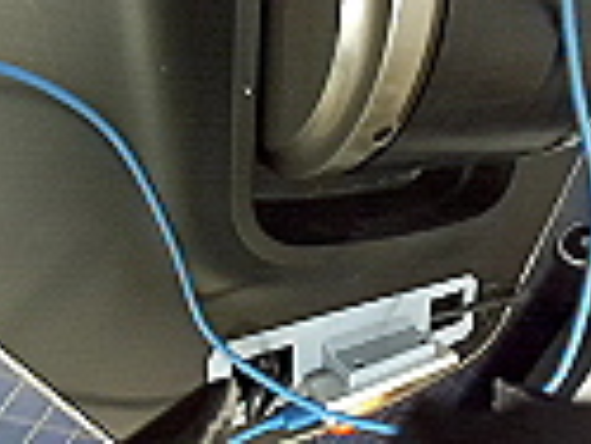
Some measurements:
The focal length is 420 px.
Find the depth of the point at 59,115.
about 17 centimeters

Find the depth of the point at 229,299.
about 22 centimeters

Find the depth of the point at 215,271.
about 21 centimeters

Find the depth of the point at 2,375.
about 49 centimeters

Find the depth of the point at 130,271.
about 19 centimeters

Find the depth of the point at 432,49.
about 14 centimeters

